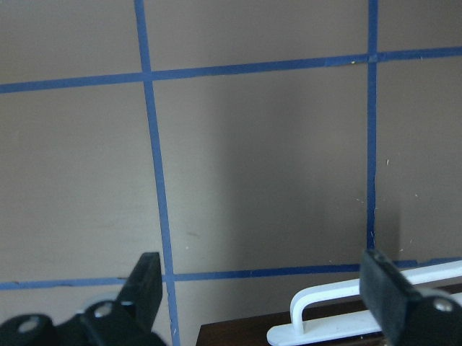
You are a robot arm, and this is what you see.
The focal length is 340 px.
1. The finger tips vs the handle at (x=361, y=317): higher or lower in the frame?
Higher.
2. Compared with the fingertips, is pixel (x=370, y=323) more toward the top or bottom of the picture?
Bottom.
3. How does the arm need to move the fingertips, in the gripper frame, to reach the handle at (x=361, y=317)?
Right: 8.5 cm, then down: 9.7 cm, then forward: 9.2 cm.
